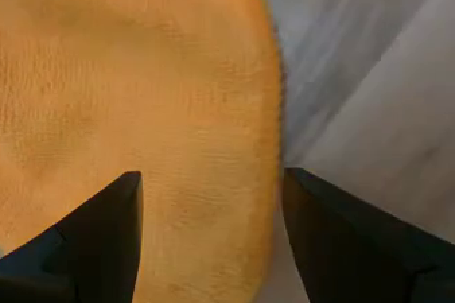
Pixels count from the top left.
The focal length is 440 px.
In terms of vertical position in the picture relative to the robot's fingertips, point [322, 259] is further down.
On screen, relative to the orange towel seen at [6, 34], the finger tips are lower.
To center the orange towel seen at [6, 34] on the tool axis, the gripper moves 0.065 m left and 0.031 m up.
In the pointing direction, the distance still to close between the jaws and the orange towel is 0.048 m.
